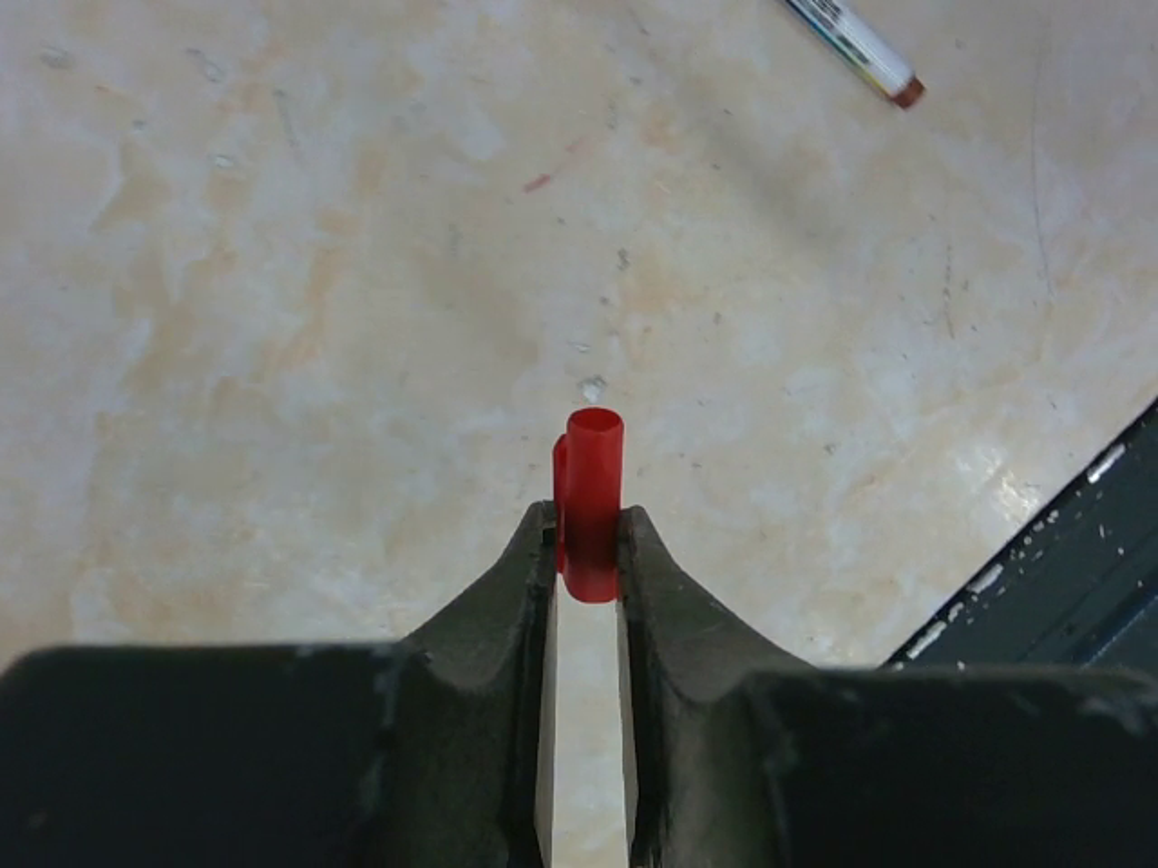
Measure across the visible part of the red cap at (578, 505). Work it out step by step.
Physical span ≈ 1.3 cm
Opposite edges: (556, 504), (619, 507)
Span in pixels = √((619 − 556)² + (507 − 504)²) = 63 px
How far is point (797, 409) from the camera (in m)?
0.249
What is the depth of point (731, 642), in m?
0.079
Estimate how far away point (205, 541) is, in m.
0.227
